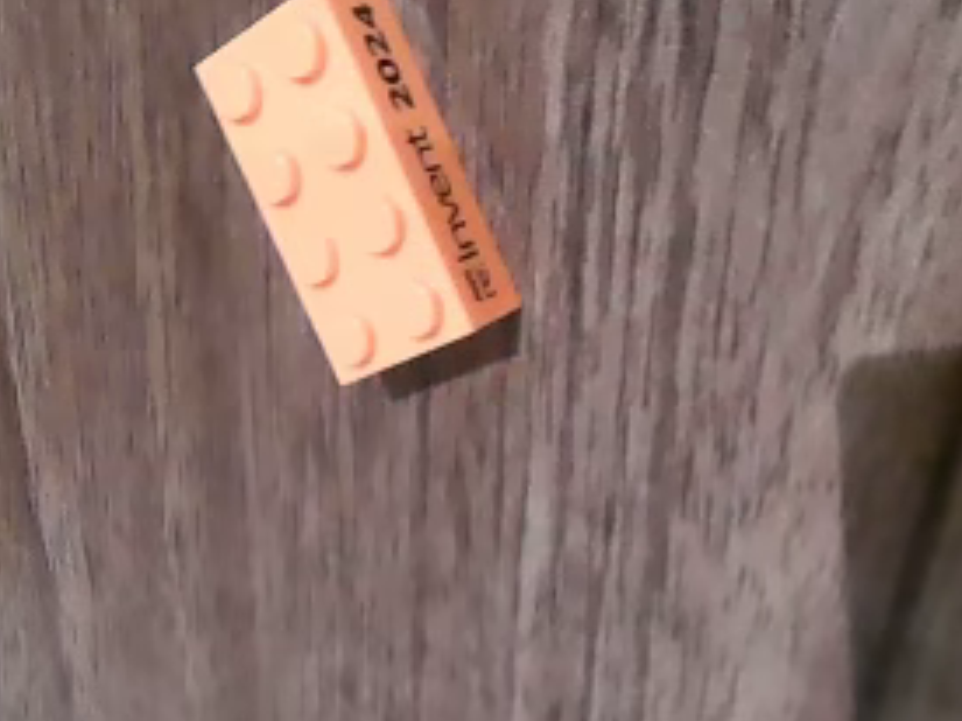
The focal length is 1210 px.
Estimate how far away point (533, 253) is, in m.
0.120
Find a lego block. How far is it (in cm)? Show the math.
Pixel: (320, 96)
Endpoints: (281, 10), (435, 347)
Size in the image = sqrt((435 - 281)**2 + (347 - 10)**2) = 371 px
Physical size ~ 3.4 cm
Distance from the camera = focal length * physical size / size in the image = 1210 * 3.4 / 371 = 11.1 cm
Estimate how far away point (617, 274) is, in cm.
11.6
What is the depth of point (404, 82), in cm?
11.7
